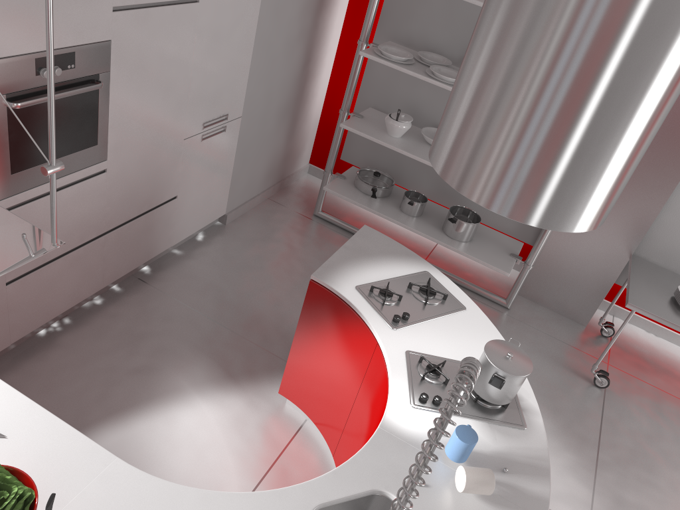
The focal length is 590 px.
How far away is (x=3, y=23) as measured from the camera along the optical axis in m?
2.11

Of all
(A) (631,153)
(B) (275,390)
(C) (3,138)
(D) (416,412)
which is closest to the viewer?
(A) (631,153)

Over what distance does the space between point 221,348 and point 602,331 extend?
2.85 meters

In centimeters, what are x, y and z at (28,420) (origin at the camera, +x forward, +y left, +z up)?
(171, 90, -48)

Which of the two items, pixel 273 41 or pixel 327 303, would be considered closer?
pixel 327 303

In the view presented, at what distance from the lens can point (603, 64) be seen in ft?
5.04

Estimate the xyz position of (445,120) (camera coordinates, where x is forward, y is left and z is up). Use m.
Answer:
(1.93, -0.35, 0.44)

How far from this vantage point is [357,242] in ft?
9.71

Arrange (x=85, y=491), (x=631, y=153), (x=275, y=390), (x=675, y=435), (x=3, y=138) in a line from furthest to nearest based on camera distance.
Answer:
(x=675, y=435) > (x=275, y=390) > (x=3, y=138) > (x=631, y=153) > (x=85, y=491)

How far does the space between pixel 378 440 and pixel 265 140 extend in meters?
2.91

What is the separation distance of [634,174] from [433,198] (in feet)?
4.69

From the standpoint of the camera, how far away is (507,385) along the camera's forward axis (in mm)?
2136

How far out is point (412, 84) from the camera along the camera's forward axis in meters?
4.35

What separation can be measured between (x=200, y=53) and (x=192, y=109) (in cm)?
32

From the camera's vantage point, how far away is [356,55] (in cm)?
409

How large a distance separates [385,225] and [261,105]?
150cm

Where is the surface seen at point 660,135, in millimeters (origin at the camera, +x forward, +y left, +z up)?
(3726, -2027, 758)

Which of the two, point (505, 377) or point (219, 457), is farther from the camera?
point (219, 457)

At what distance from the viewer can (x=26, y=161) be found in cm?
248

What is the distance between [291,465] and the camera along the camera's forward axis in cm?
284

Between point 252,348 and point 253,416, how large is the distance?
48 centimetres

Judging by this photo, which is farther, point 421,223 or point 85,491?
point 421,223

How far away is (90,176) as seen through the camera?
289 cm
